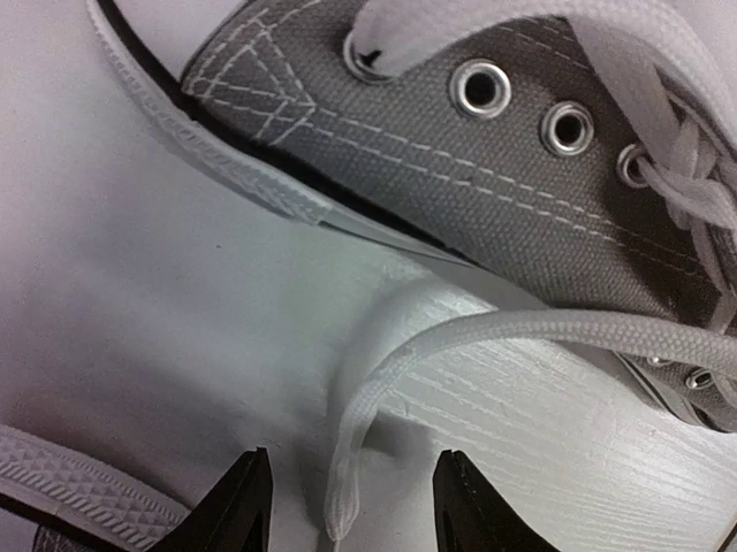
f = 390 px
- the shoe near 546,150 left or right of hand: right
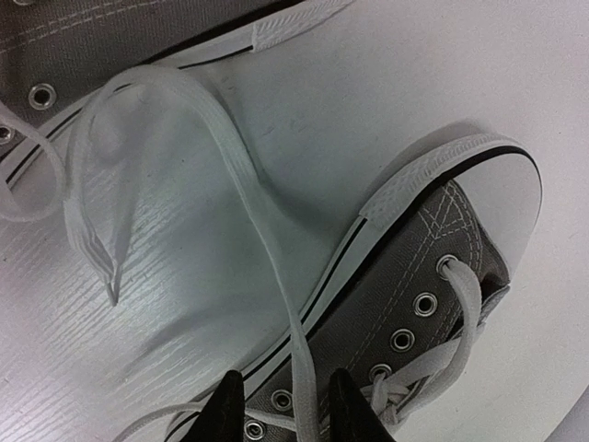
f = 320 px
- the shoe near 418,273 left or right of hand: right
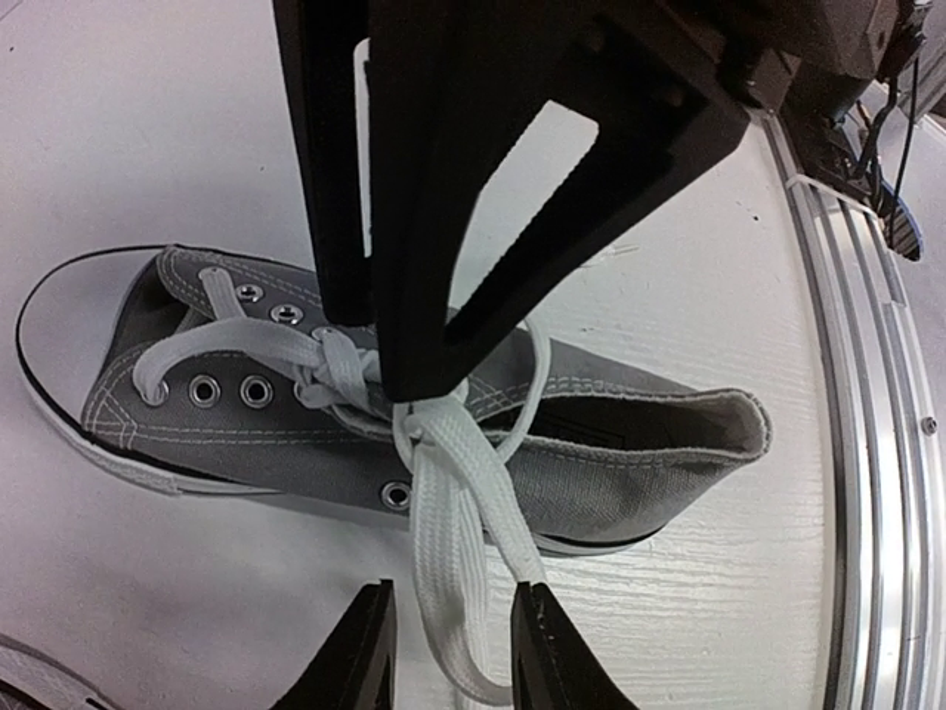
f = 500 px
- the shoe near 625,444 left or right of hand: right
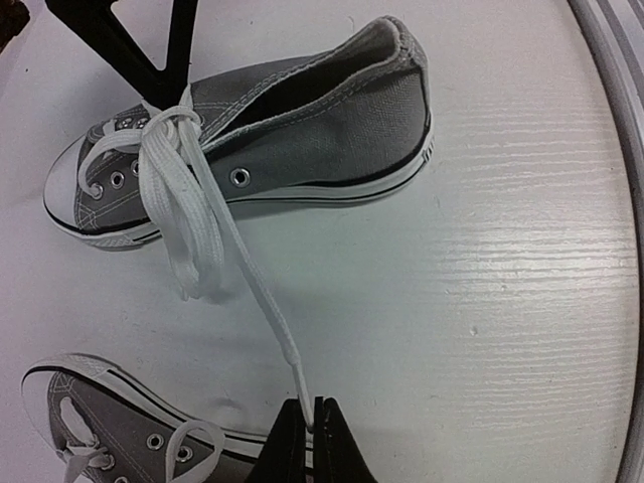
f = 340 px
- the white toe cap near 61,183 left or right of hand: left
